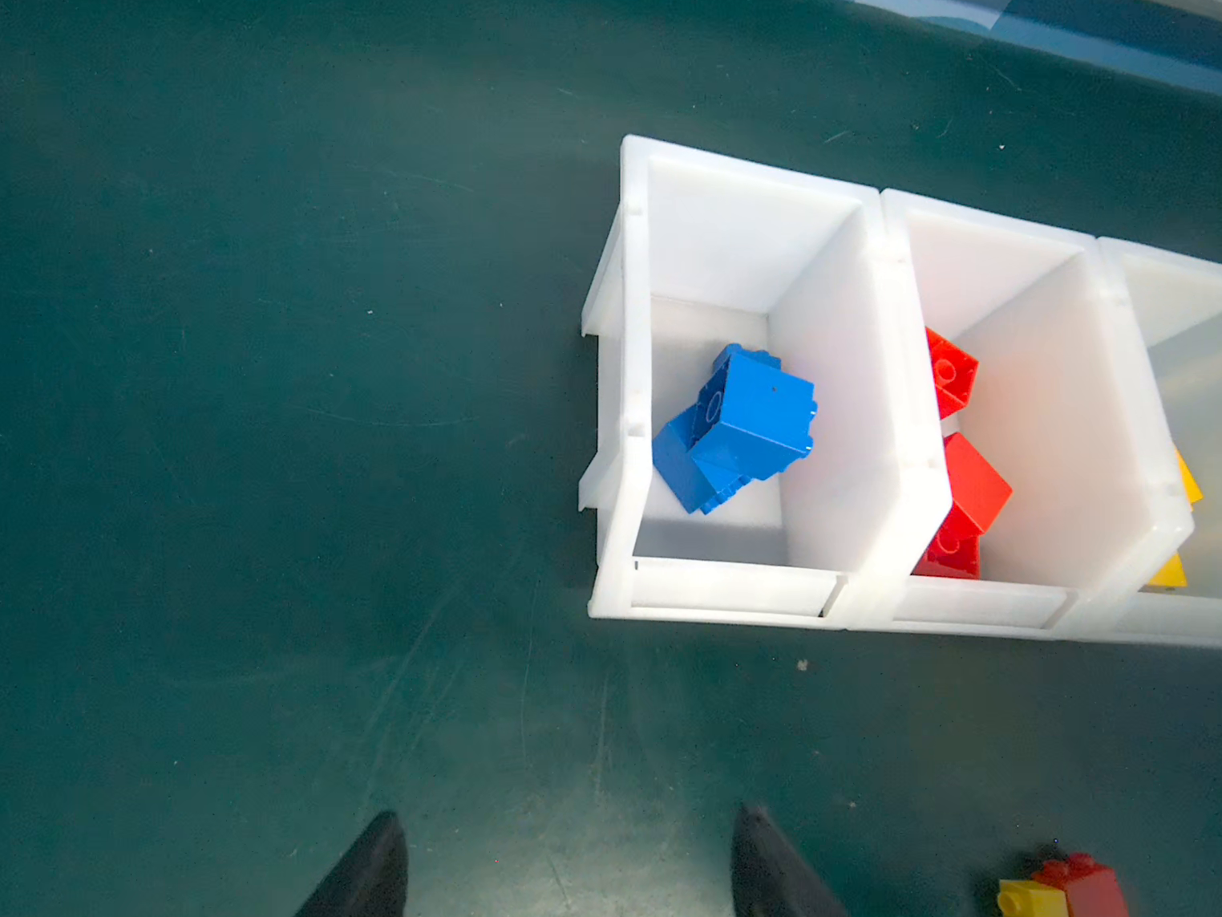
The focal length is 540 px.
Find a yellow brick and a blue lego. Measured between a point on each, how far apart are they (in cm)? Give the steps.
Yellow brick: at (1033, 905), depth ≈ 24.2 cm
Blue lego: at (733, 440), depth ≈ 22.2 cm
Difference in the image plane ≈ 23.9 cm
Depth difference = 24.2 - 22.2 = 2.0 cm
Total distance = sqrt(difference in the image plane^2 + depth difference^2) = sqrt(23.9^2 + 2.0^2) = 24.0 cm
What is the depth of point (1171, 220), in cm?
40.3
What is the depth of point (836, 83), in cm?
37.1
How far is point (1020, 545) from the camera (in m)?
0.28
